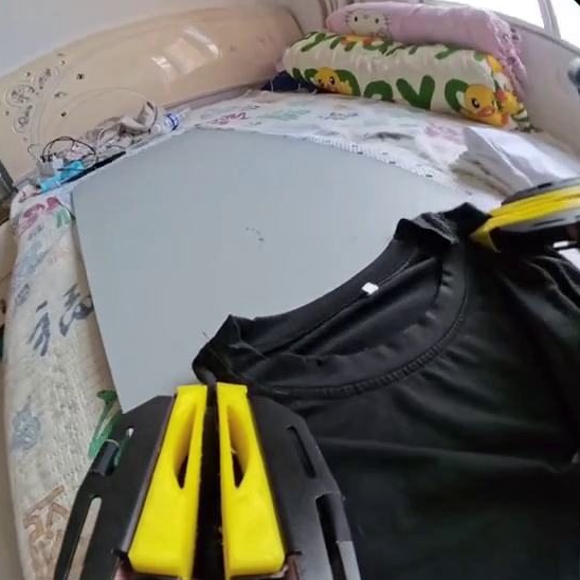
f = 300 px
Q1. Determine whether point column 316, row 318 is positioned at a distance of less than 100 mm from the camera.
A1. nope

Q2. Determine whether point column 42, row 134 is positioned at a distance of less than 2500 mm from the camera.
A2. yep

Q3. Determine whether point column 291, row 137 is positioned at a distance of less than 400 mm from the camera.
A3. nope

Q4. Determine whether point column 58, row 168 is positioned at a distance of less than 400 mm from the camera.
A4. nope

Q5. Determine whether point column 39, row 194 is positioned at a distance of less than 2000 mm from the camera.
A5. yep

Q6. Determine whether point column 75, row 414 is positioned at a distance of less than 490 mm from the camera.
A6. yep

